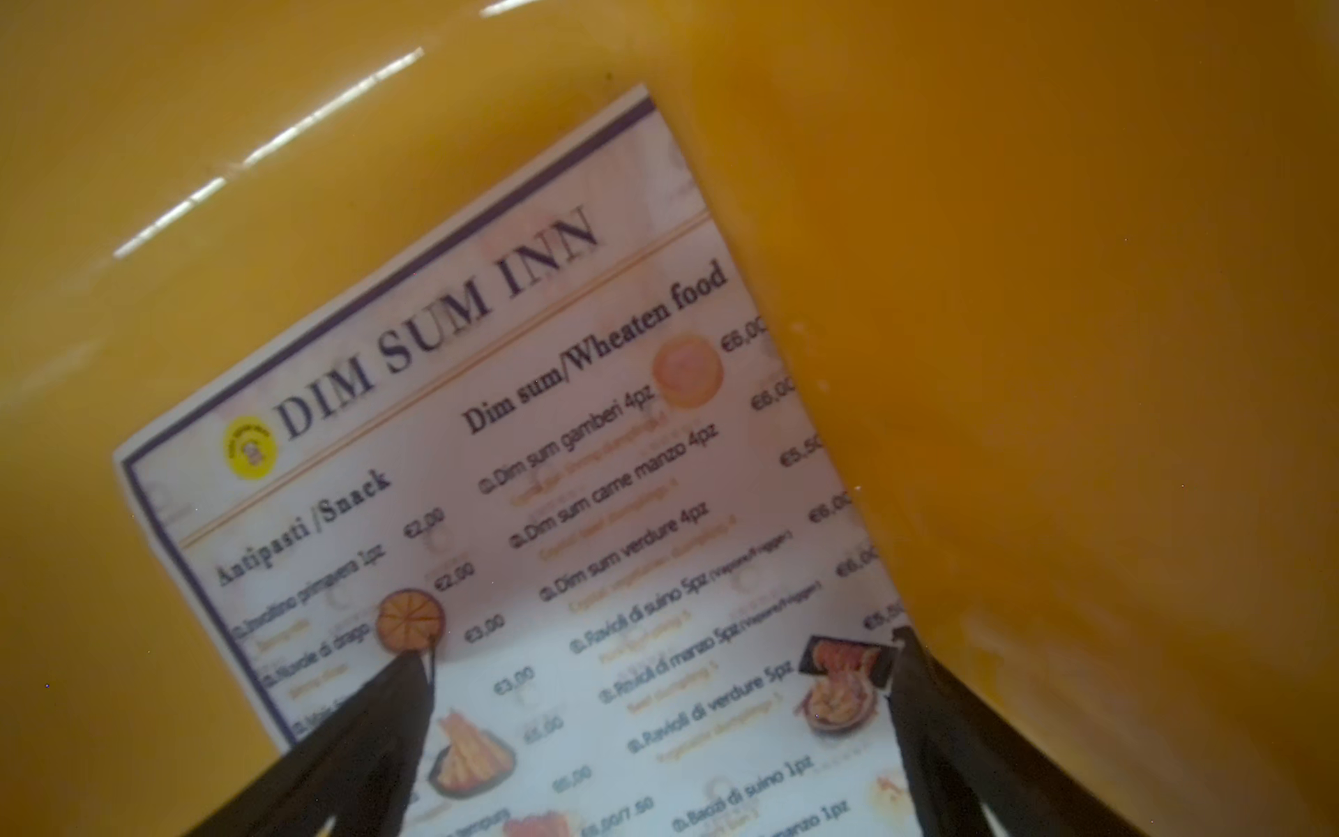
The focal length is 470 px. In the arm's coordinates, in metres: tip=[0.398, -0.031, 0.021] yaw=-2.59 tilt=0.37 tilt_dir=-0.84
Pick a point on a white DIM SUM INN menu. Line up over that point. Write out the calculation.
White DIM SUM INN menu: at (513, 475)
Spot straight below the gripper: (662, 662)
Offset right in the picture ≈ -0.031 m
Offset up in the picture ≈ 0.038 m
Picture right, in the arm's axes = (cos(yaw), sin(yaw)) = (cos(-2.59), sin(-2.59)) = (-0.852, -0.524)
Picture up, in the arm's axes = (-sin(yaw), cos(yaw)) = (0.524, -0.852)
Move = offset right × picture right + offset up × picture up = -0.031 × (-0.852, -0.524) + 0.038 × (0.524, -0.852) = (0.046, -0.016) m
Goal = tip + move = (0.398, -0.031) + (0.046, -0.016) = (0.444, -0.047) m
Length of the move = √(0.046² + (-0.016)²) = 0.049 m
Lined up before moving (within 0.02 m)? 0.049 ≥ 0.02, so no
